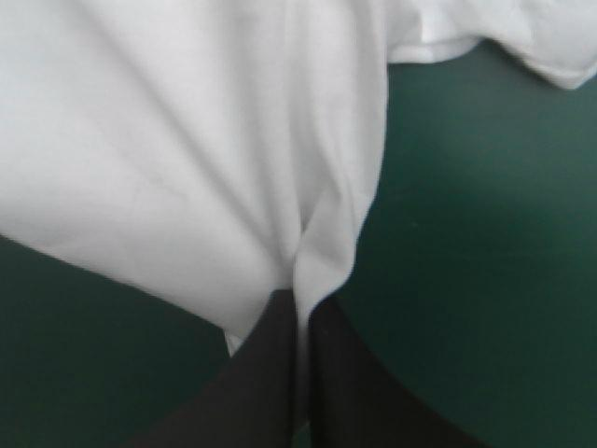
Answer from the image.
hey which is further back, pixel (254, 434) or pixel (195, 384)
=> Pixel (195, 384)
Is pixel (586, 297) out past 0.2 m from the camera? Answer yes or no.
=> No
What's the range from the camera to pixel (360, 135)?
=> 0.115 m
